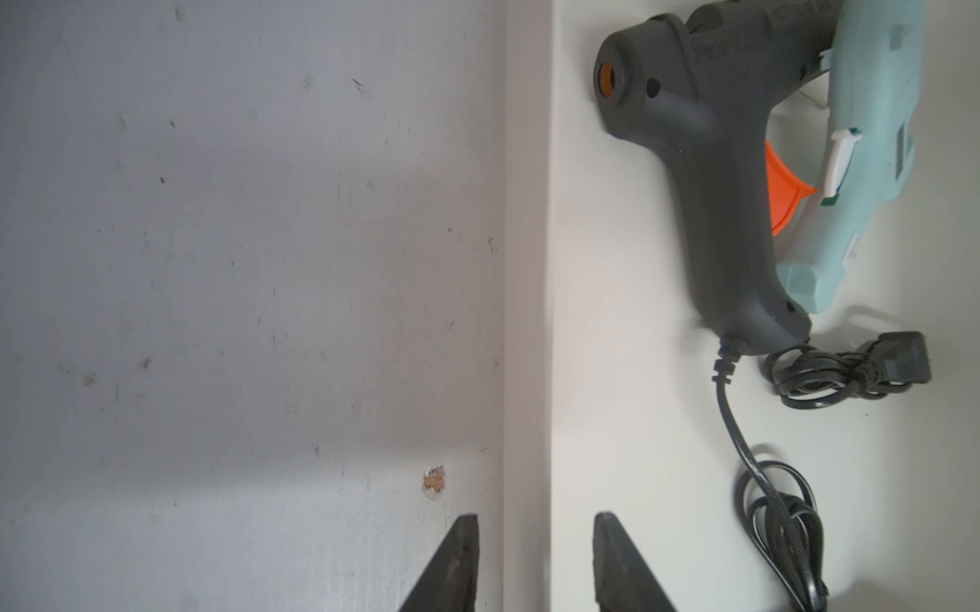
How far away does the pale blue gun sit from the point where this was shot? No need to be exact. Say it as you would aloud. one hundred forty-two millimetres
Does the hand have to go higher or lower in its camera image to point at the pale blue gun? up
